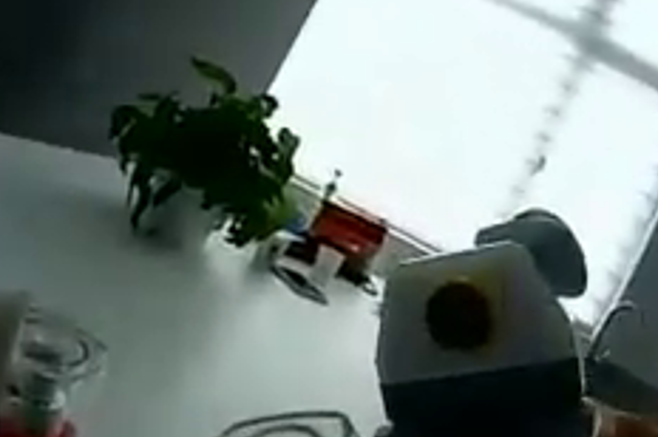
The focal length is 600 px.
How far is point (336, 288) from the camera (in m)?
1.518
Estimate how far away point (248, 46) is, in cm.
258.8
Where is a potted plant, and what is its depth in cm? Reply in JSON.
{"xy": [208, 163], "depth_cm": 102.6}
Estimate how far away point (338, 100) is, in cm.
258.6
